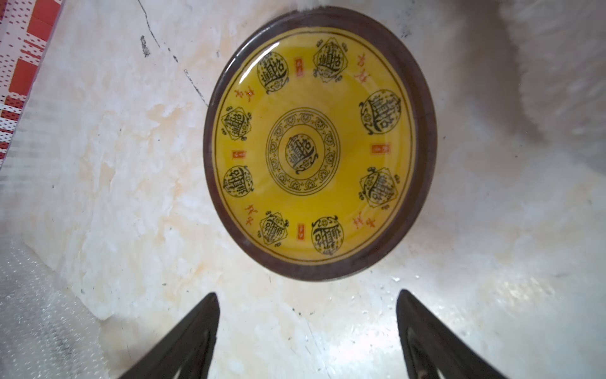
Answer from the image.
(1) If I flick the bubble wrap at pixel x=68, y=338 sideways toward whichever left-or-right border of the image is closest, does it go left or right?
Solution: left
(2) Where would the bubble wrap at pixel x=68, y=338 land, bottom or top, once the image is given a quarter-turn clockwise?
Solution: top
